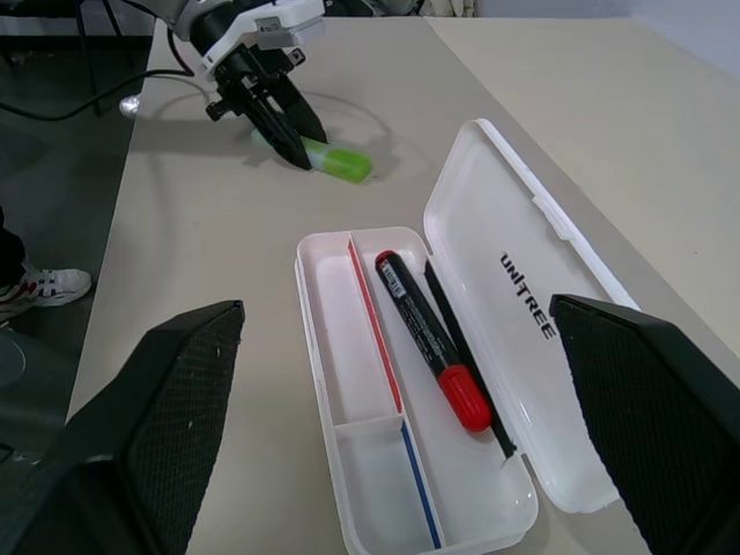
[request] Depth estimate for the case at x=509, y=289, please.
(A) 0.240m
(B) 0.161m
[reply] A
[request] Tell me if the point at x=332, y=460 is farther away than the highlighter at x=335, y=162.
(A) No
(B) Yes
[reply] A
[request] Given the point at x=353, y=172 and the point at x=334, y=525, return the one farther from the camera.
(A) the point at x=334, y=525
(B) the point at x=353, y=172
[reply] B
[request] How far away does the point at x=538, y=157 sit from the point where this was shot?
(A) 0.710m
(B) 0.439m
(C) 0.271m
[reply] B
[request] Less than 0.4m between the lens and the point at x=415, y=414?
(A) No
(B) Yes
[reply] B
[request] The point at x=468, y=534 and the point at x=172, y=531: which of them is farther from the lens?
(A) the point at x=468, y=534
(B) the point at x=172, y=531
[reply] A
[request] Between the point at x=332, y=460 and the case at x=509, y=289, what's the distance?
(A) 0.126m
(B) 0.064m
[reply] A
